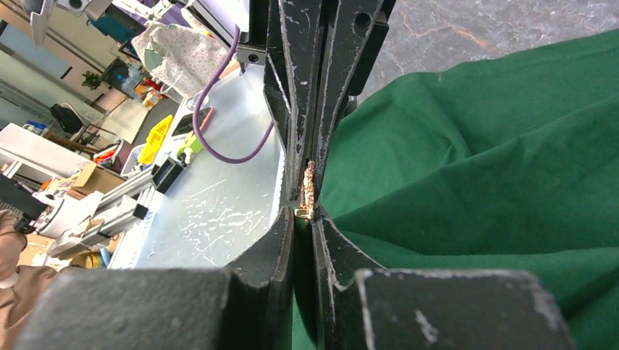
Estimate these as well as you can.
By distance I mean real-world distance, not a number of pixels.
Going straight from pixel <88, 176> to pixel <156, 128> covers 28in.
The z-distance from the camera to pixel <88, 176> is 103in.
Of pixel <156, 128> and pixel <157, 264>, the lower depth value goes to pixel <157, 264>.
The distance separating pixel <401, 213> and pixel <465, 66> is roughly 8in.
